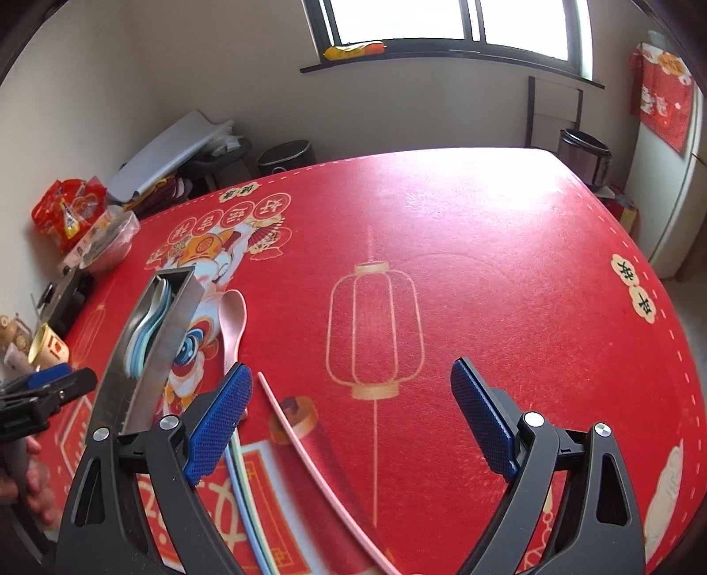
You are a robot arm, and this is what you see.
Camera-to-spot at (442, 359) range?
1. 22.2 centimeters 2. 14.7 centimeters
1
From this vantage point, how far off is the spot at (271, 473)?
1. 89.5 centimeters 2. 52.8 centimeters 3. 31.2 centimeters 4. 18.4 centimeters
4
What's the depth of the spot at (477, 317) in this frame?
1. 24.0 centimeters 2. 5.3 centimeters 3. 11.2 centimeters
1
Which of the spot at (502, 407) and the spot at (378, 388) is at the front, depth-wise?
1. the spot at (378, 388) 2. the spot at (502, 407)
2
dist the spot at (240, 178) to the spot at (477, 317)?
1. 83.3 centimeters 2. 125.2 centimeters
2
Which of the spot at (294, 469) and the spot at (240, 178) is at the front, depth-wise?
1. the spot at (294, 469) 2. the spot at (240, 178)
1
